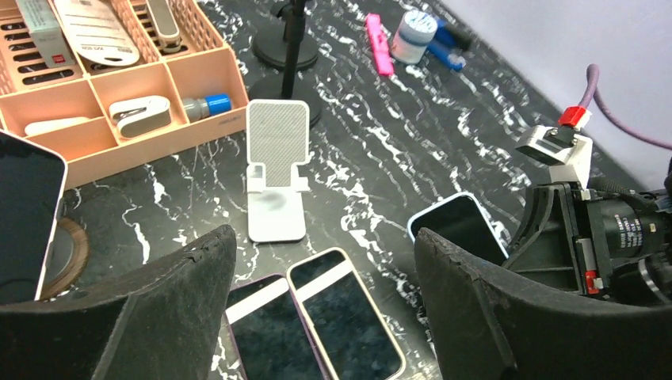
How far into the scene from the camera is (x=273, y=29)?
1.932 ft

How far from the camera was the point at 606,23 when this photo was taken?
58.5cm

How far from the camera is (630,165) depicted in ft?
2.040

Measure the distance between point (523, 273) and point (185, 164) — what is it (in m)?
0.399

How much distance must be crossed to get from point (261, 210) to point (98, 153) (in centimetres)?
18.8

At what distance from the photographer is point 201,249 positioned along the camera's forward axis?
11.1 centimetres

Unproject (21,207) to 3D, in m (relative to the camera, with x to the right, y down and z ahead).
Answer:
(-0.257, 0.011, 0.283)

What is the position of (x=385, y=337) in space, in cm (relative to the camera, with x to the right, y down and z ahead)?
(5.9, 15.3, 36.2)

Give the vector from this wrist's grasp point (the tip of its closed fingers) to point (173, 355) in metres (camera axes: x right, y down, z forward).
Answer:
(-0.039, 0.025, -0.060)

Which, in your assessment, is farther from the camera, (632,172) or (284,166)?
(632,172)

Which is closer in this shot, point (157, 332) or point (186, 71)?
point (157, 332)

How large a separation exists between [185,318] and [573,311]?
3.63 inches

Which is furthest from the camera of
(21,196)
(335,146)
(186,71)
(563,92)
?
(563,92)

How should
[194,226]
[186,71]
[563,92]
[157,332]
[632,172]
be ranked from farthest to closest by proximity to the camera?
1. [563,92]
2. [632,172]
3. [186,71]
4. [194,226]
5. [157,332]

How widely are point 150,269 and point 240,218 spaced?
32.2 cm

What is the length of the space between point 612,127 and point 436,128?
1.160 ft

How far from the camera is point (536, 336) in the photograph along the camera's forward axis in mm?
62

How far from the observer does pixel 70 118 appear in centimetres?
38.2

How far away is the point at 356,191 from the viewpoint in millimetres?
467

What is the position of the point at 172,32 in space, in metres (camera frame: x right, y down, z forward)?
(-0.231, -0.236, 0.498)

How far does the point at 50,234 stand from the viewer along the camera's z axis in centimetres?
29.7

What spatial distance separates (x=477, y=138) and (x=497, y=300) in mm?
552

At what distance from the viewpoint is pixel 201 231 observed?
392mm

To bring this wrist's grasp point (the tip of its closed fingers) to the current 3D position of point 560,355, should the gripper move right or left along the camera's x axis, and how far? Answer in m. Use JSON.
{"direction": "right", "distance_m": 0.041}

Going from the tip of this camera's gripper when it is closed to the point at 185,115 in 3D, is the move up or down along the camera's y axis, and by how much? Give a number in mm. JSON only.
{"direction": "up", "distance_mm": 113}

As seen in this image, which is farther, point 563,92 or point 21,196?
point 563,92

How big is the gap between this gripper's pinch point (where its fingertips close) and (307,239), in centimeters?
26.9
